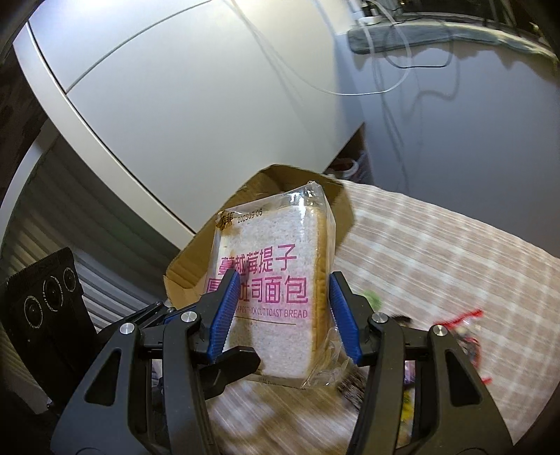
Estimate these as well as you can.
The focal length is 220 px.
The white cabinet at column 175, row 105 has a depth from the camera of 287 mm.
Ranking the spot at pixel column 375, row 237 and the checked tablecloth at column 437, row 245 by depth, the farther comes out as the spot at pixel column 375, row 237.
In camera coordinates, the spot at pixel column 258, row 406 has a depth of 176 mm.
